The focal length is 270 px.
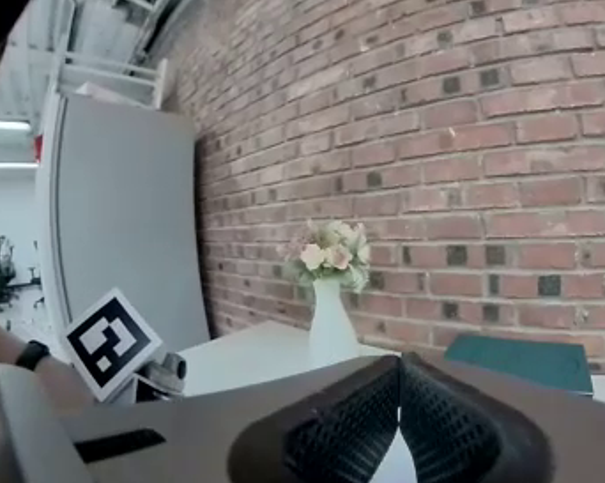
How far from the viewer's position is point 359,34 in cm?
58.1

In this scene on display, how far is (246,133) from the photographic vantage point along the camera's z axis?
3.129 feet

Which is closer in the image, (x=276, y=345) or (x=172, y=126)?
(x=276, y=345)

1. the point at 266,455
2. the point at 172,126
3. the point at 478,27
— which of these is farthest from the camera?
the point at 172,126

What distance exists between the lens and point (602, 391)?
23.7 centimetres

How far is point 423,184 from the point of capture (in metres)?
0.508

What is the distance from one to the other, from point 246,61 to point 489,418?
3.919ft

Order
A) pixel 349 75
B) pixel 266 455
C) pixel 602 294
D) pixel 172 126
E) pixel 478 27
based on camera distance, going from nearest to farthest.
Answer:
pixel 266 455 → pixel 602 294 → pixel 478 27 → pixel 349 75 → pixel 172 126

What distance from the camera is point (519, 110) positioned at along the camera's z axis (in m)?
0.345

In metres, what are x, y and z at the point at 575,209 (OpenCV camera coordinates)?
(0.458, -0.049, 0.297)

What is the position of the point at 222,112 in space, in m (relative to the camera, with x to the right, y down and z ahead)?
(-0.356, -0.519, 1.084)

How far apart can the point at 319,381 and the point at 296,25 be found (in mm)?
998

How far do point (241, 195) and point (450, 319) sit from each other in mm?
798

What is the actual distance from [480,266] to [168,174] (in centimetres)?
111.9

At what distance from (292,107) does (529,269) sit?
0.763m

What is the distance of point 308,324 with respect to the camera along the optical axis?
2.672 feet

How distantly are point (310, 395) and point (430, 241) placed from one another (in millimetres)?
506

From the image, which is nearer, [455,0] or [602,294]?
[602,294]

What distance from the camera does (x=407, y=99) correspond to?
1.671ft

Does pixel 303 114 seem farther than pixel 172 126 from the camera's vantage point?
No

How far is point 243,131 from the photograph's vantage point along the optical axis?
0.969 meters

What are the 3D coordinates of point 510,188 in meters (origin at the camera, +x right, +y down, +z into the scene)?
(0.371, -0.096, 0.380)

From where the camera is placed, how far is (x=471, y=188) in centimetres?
43.4
